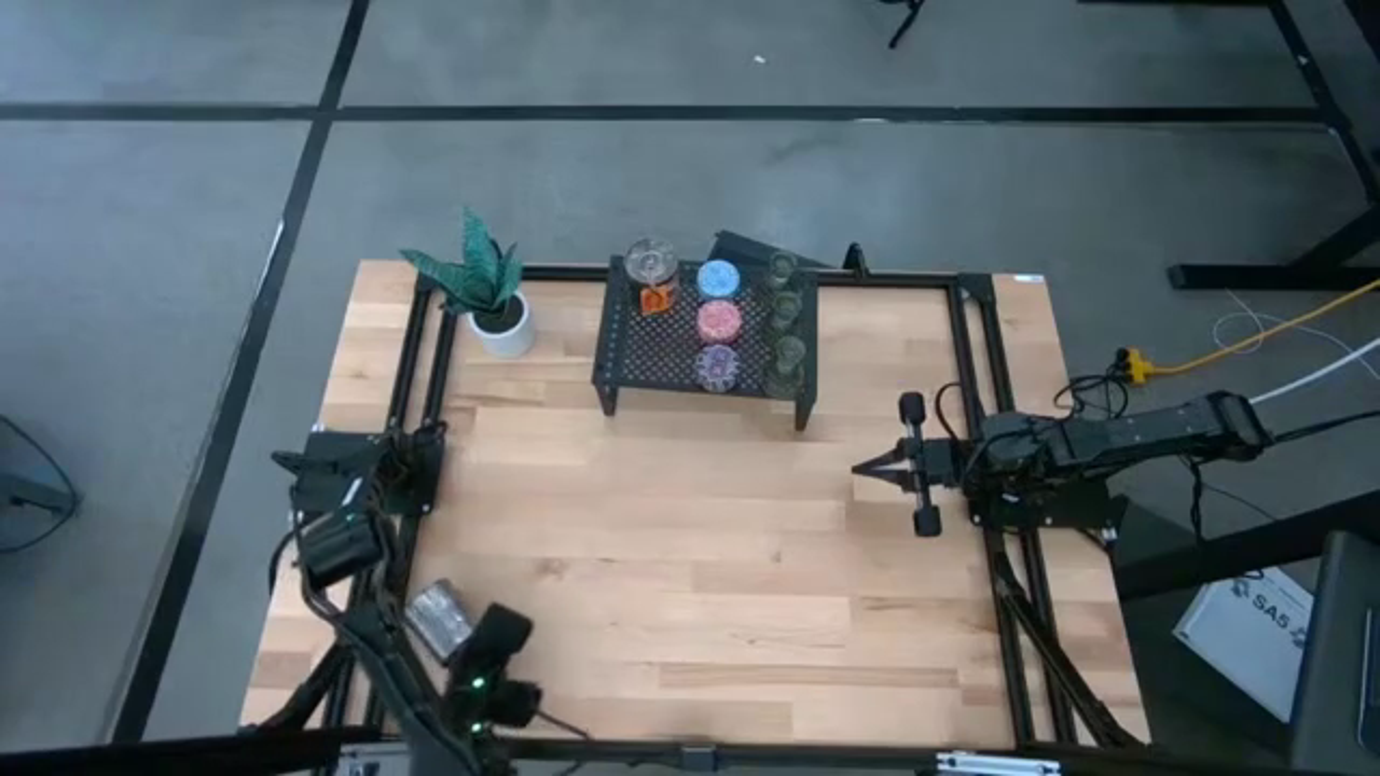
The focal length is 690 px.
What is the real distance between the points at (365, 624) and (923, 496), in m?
0.657
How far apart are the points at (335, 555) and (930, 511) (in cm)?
67.6
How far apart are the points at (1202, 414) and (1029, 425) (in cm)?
23.7
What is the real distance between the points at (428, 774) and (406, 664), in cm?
11.4
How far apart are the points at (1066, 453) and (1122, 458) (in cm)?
11.7
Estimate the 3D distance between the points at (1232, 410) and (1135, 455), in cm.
13.1
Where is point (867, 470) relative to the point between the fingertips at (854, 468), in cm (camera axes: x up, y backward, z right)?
-0.1, 1.2, 1.4
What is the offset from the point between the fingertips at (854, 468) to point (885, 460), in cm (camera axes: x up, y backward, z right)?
1.3, 1.8, 3.6
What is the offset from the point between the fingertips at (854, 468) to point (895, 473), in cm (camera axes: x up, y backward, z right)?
-0.2, 2.7, 4.7
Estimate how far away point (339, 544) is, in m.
0.669
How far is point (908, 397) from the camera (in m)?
0.899
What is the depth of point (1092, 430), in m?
0.856
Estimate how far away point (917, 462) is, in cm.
90.5
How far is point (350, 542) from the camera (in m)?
0.670
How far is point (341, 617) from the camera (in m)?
0.638
